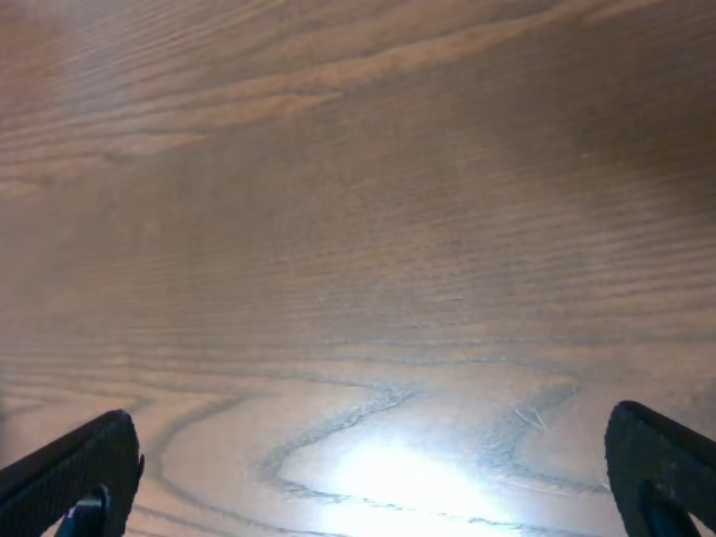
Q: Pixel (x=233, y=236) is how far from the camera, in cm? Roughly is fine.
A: 32 cm
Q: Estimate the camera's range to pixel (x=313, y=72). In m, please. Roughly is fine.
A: 0.31 m
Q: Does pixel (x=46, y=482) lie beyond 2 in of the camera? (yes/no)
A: Yes
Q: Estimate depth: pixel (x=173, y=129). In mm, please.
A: 354 mm
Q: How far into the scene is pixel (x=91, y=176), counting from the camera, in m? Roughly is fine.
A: 0.39 m
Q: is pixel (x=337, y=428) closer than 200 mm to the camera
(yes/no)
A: No
